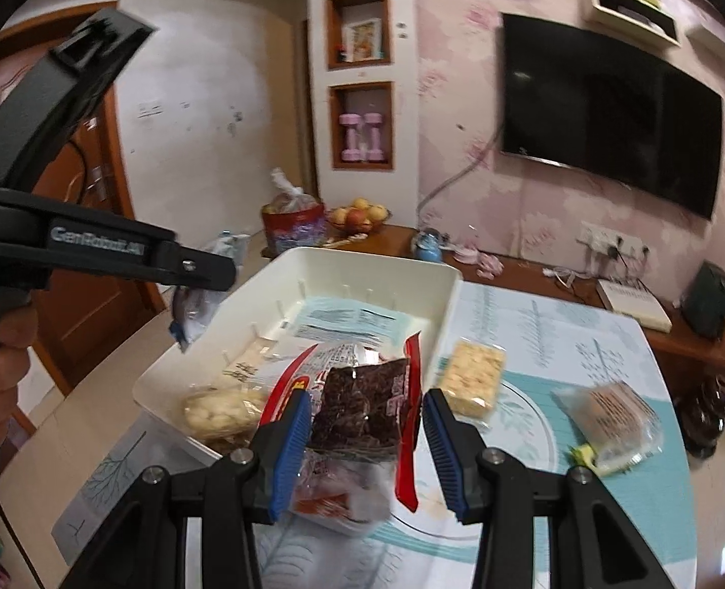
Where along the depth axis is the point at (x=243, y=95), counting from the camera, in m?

1.91

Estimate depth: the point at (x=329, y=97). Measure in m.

1.13

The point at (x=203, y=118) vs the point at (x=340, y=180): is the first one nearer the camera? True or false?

false

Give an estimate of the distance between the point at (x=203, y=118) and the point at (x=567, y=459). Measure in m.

2.37

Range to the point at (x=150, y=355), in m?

1.35

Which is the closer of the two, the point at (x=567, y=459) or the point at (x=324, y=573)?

point at (x=324, y=573)

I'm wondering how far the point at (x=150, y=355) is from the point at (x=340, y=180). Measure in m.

1.32

